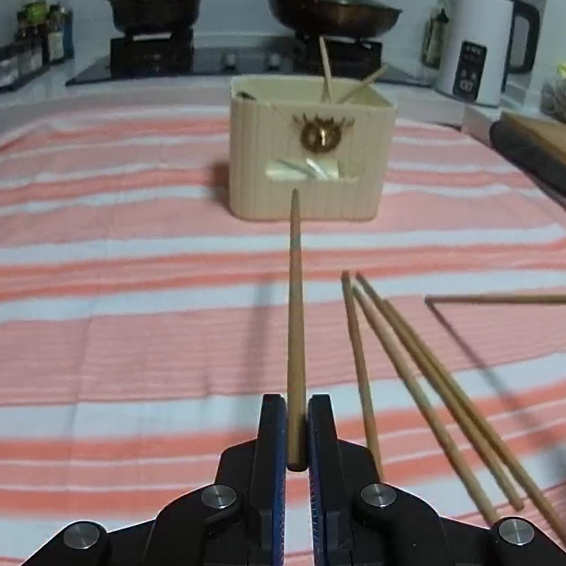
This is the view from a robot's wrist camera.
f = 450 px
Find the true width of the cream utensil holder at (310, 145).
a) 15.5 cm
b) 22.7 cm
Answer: a) 15.5 cm
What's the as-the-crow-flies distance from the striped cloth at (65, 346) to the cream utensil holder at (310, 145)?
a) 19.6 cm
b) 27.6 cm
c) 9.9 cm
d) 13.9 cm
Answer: b) 27.6 cm
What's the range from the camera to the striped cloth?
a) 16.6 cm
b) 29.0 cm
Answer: b) 29.0 cm
